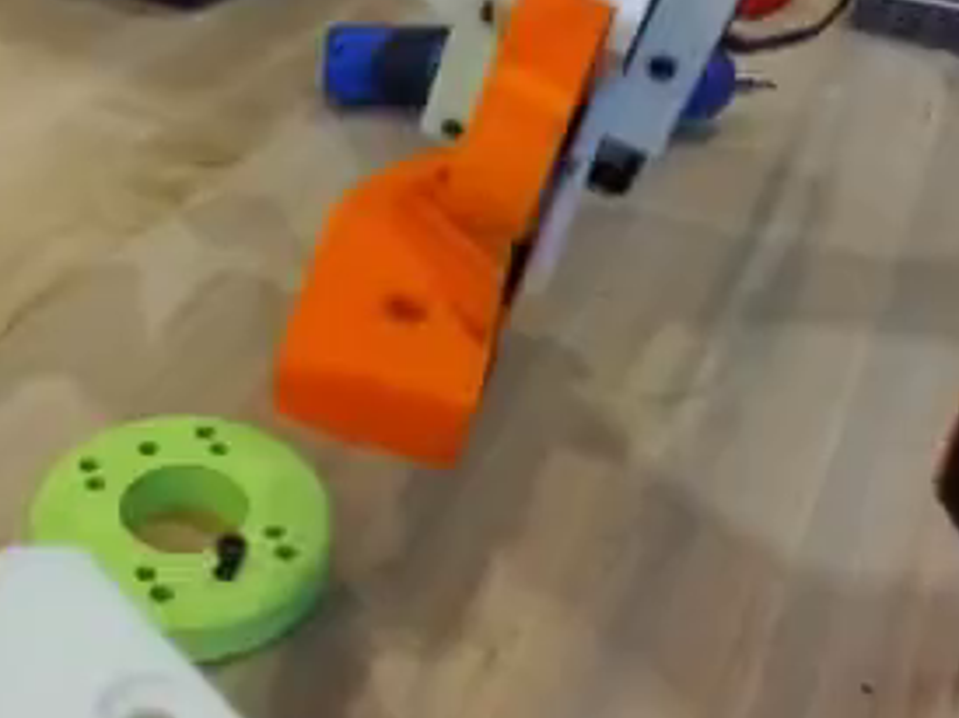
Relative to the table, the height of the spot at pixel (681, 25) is 16 centimetres.
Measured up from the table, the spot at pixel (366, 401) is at 13 centimetres.
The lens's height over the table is 28 centimetres.
